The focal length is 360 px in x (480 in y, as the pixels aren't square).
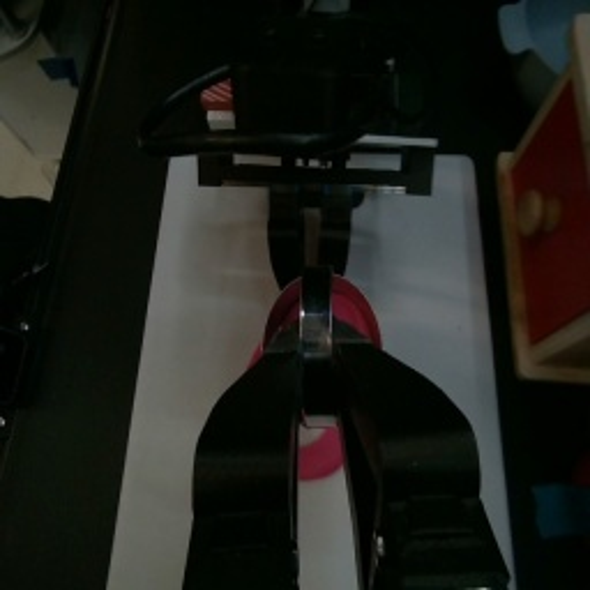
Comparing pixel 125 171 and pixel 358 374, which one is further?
pixel 125 171

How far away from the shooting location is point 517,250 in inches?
10.63

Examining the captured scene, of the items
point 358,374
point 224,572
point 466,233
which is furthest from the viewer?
point 466,233

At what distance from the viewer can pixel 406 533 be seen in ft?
0.219

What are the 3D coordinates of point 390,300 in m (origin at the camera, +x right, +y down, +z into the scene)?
(0.072, 0.003, 0.267)

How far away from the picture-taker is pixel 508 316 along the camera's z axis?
0.260 meters

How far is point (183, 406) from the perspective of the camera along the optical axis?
0.256 meters

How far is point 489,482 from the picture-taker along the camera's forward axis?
23.2cm

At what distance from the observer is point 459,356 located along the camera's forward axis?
25.4 cm

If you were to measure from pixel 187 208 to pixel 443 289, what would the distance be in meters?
0.208

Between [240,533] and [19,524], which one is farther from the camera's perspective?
[19,524]

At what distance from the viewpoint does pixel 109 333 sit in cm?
27.5

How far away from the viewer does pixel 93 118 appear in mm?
331

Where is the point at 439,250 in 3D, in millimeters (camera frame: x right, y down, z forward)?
(112, -26, 275)

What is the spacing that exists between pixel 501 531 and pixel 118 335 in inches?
11.12

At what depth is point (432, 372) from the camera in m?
0.252

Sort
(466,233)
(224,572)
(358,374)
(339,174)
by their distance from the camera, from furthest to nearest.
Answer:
(466,233)
(339,174)
(358,374)
(224,572)

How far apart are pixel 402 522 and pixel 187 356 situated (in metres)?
0.221

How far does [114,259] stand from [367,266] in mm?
203

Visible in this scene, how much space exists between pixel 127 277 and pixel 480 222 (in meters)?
0.280

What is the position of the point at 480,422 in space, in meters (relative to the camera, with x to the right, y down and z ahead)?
(0.127, 0.064, 0.241)

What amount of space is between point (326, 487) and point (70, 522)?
0.570 feet

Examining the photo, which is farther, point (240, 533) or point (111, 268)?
point (111, 268)
